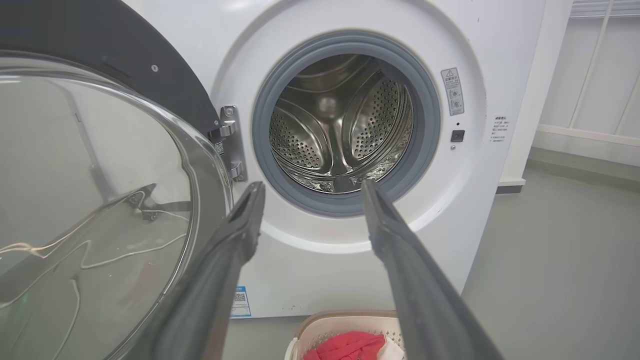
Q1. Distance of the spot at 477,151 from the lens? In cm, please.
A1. 44.9 cm.

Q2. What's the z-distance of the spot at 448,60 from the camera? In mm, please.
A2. 397 mm.

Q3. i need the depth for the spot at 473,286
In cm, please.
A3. 70.8 cm.

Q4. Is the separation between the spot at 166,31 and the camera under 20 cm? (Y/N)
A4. N.

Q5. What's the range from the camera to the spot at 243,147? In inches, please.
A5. 17.6 in.

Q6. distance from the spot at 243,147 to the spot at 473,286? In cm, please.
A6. 75.0 cm.

